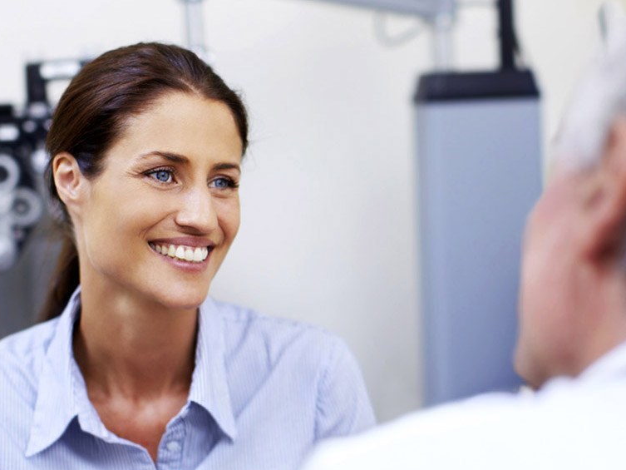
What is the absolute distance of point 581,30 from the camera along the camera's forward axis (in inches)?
83.6

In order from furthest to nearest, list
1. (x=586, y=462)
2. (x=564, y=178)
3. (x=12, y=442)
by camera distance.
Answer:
1. (x=12, y=442)
2. (x=564, y=178)
3. (x=586, y=462)

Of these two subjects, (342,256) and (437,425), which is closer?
(437,425)

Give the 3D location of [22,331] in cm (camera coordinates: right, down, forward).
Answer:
(-45, 15, 142)

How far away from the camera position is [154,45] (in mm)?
1256

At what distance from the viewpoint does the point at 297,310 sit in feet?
6.82

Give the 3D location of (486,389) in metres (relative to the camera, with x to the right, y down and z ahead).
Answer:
(0.23, 0.21, 1.19)

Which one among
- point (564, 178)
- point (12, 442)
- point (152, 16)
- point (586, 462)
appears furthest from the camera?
point (152, 16)

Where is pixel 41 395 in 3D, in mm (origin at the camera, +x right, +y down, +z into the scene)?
(-343, 203, 1149)

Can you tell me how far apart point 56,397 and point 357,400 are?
0.40 m

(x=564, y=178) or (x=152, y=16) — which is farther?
(x=152, y=16)

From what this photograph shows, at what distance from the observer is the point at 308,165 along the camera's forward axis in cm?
205

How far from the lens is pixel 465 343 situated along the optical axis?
45.9 inches

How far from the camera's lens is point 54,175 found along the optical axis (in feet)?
4.11

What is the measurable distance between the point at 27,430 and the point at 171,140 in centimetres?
41

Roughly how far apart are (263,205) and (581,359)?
1523 mm

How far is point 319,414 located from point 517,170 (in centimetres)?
42

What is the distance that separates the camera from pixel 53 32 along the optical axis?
1917 millimetres

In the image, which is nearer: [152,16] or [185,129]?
[185,129]

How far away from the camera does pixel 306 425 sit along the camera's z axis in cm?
121

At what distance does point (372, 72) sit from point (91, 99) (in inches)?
39.3

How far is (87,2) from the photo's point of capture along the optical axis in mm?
1925

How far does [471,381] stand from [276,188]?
96 cm
